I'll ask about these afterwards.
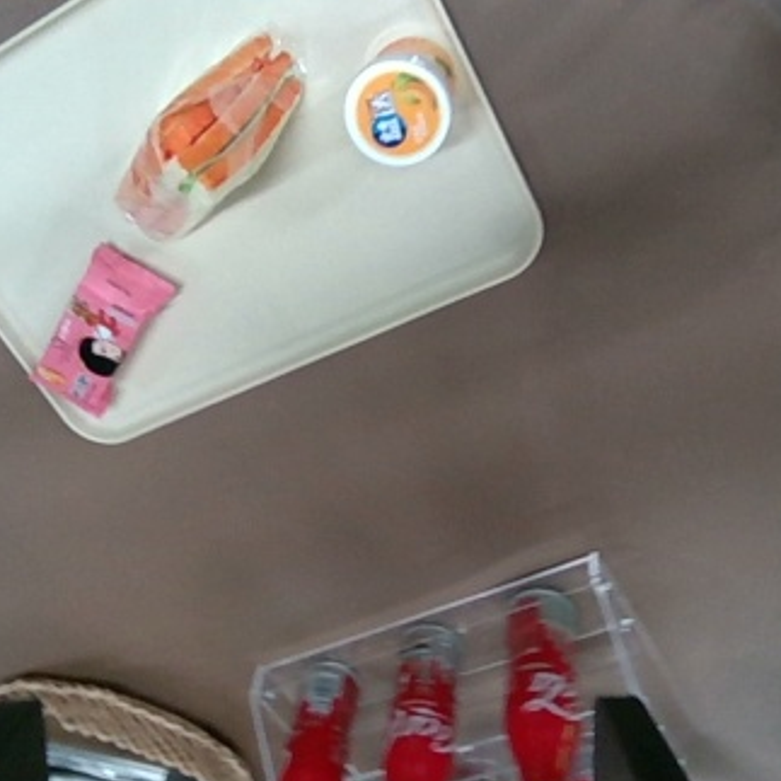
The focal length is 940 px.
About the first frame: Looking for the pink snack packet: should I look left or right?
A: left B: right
A: left
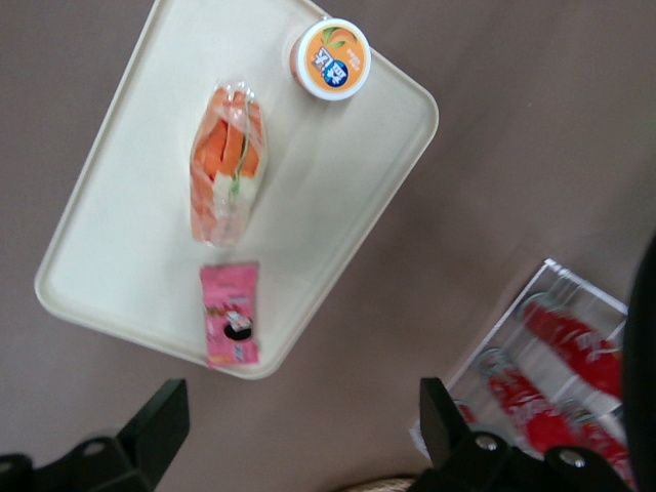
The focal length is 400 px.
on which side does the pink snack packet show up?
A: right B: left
B: left
